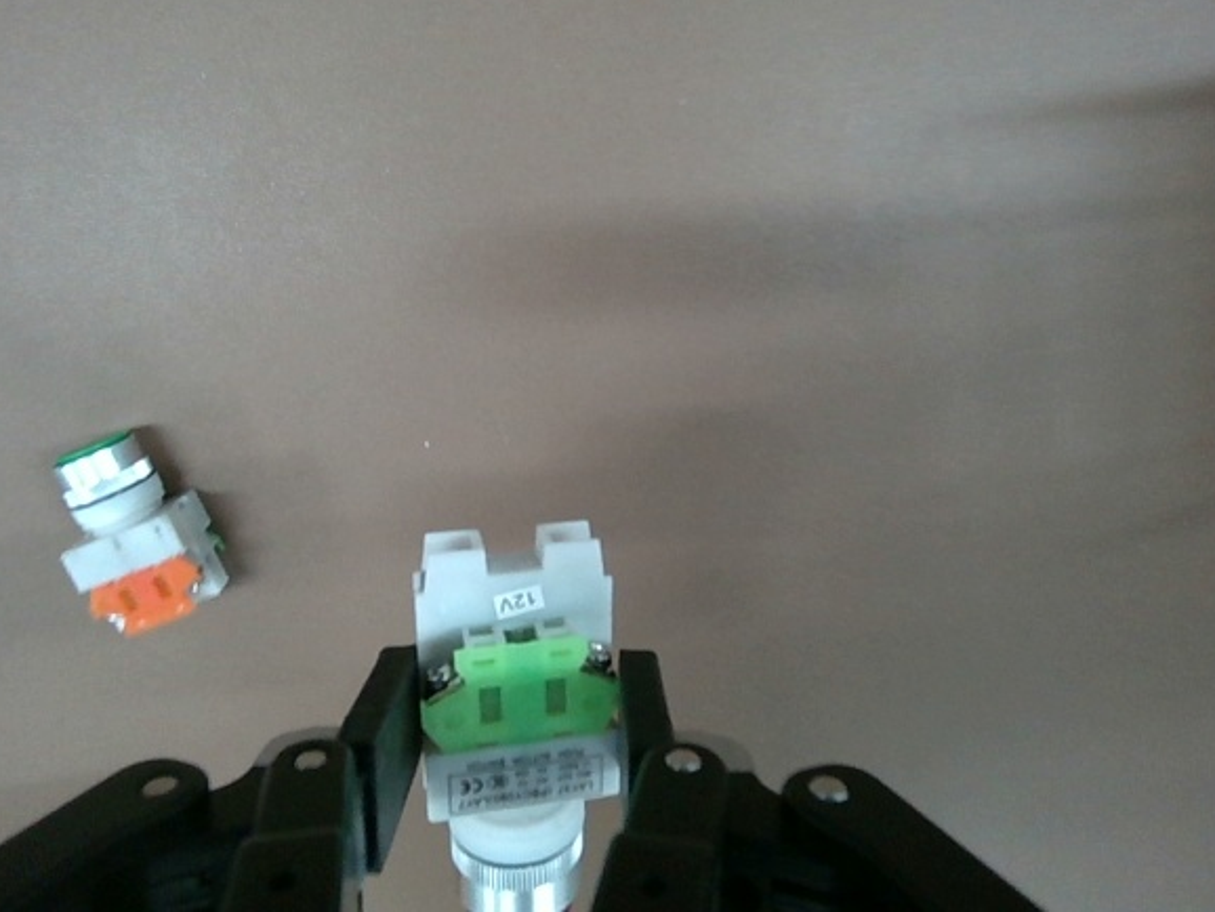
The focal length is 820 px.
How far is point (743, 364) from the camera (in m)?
0.299
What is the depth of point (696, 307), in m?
0.293
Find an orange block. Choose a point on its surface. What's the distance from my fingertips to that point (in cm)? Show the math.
Where the fingertips would meet: pixel (516, 724), depth ~ 16.4 cm
Orange block: pixel (148, 597), depth ~ 26.4 cm
Ahead = object depth - fingertip depth = 26.4 - 16.4 = 10.0 cm
Right of the fingertips ~ -12.6 cm
Down from the fingertips ~ -0.3 cm
Distance = sqrt(ahead**2 + right**2 + down**2) = sqrt(10.0**2 + (-12.6)**2 + (-0.3)**2) = 16.1 cm
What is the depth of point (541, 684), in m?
0.147
